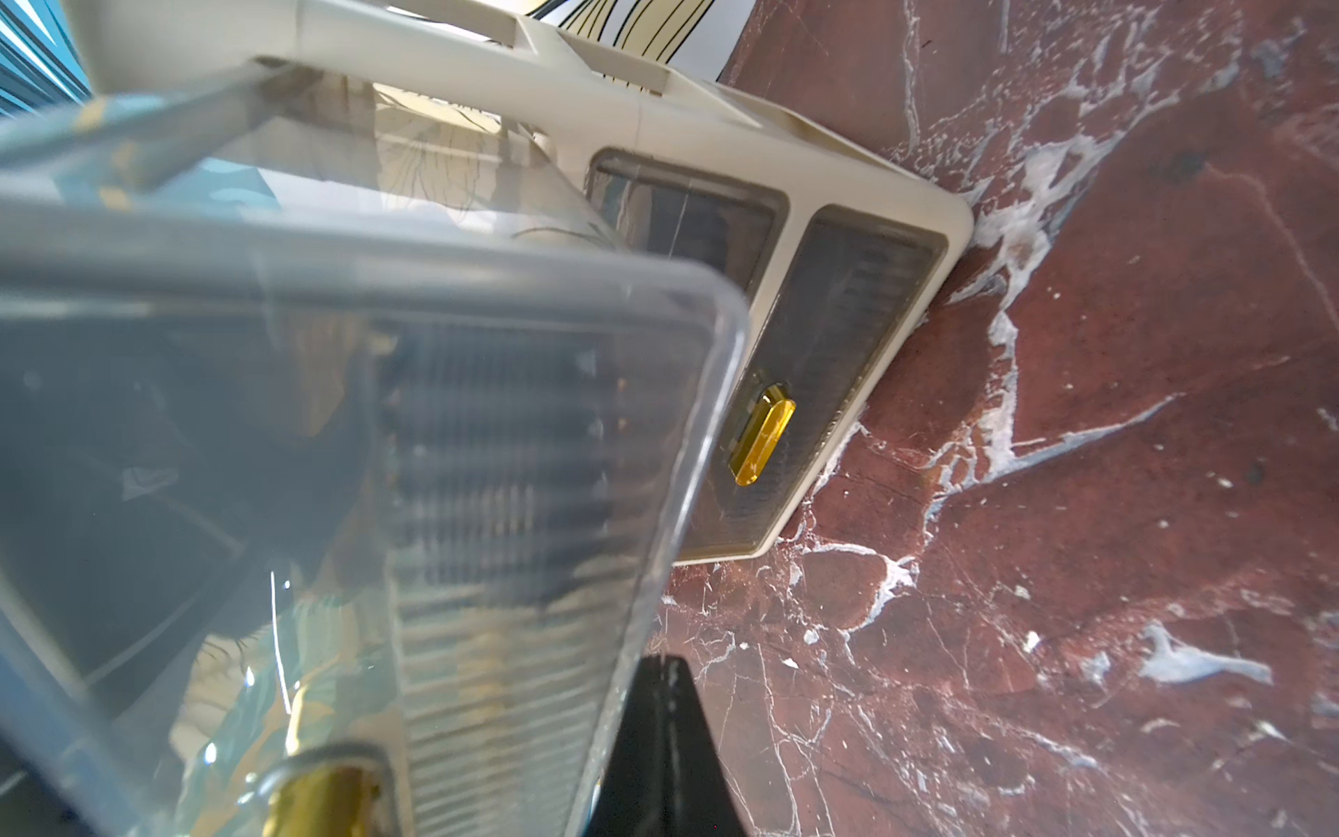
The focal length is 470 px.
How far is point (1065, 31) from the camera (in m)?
0.159
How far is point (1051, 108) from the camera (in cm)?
16.3
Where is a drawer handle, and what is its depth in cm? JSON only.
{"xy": [774, 408], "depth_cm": 20.5}
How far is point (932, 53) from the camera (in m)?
0.205
